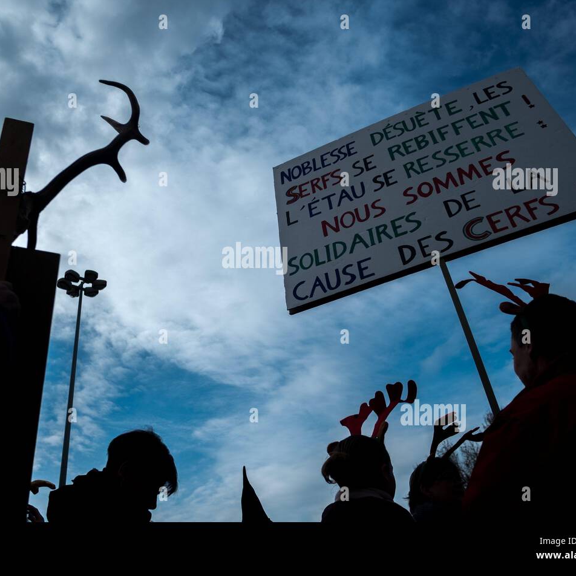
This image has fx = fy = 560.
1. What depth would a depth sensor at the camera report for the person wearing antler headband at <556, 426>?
1.35 metres.
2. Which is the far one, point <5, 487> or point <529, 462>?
Point <529, 462>.
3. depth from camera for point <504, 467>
1.33 metres.
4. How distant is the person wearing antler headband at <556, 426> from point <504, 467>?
0.16 metres.
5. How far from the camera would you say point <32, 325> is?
1.22 metres.
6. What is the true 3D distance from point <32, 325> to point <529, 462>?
1.18 metres.
